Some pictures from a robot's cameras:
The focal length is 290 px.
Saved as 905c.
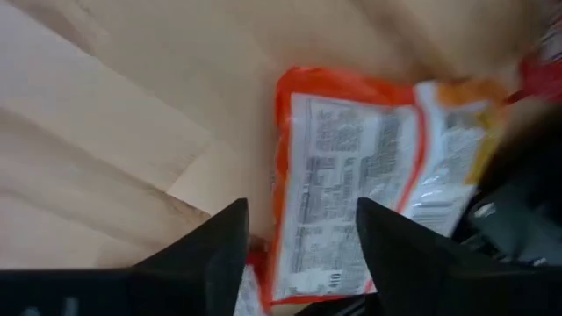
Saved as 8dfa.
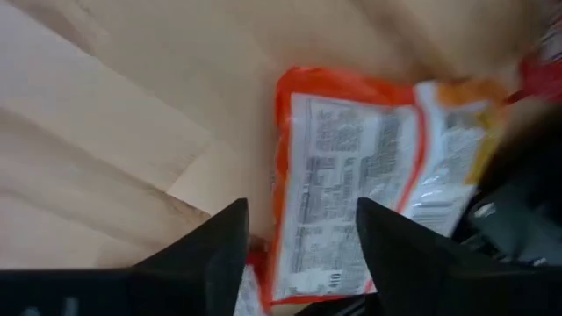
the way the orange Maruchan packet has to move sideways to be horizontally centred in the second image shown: left.
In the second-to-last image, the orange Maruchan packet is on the right.
